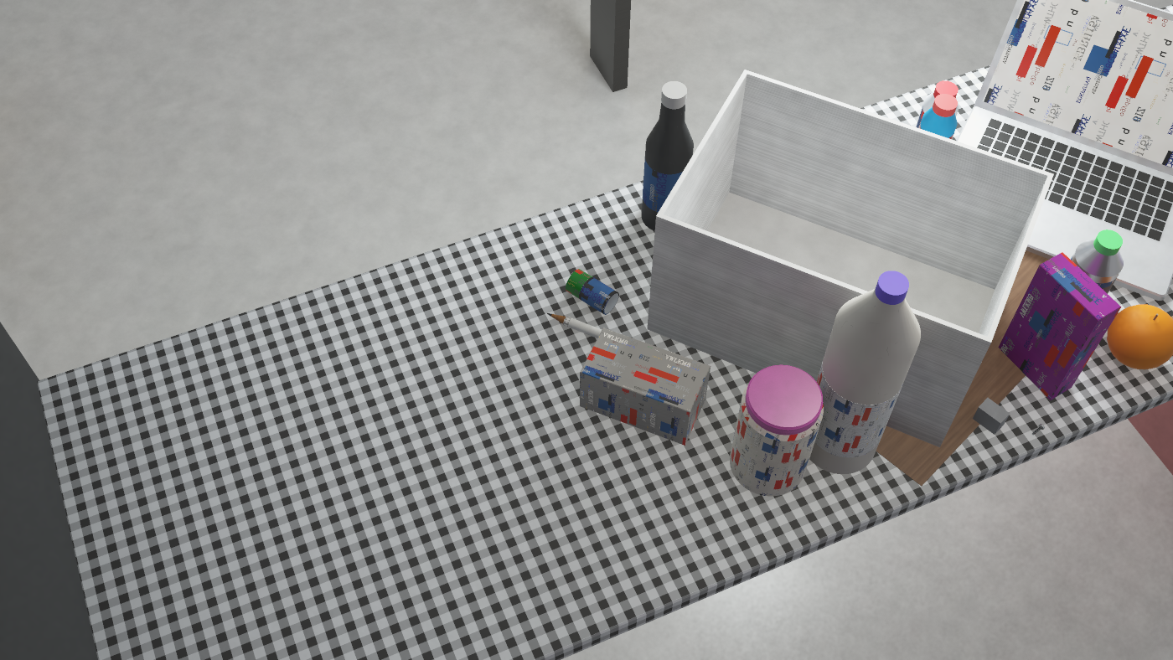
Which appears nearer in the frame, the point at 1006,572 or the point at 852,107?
the point at 852,107

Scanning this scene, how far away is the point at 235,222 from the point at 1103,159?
192.9 centimetres

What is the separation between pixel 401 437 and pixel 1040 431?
75.9 centimetres

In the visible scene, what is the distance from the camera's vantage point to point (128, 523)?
138.8cm

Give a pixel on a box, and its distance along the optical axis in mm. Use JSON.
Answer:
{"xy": [1058, 325], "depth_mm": 1410}

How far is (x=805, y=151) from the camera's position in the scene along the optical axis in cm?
154.6

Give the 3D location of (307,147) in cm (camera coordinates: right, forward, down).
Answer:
(-68.1, 300.2, -44.5)

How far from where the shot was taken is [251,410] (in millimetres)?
1473

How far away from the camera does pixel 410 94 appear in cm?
310.9

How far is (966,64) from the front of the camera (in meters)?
3.180

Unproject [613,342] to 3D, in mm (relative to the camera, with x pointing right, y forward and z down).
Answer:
(32, 1439, 15)

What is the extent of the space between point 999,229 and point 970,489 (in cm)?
111.0

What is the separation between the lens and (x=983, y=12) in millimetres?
3295

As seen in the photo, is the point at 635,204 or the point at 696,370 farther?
the point at 635,204

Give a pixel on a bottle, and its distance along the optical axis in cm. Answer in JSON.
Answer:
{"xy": [665, 152], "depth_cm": 151.3}

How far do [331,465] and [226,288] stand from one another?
144.2 centimetres

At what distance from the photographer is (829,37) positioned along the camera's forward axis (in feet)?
10.621

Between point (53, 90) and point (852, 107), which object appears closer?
point (852, 107)

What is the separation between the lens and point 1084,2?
5.425ft
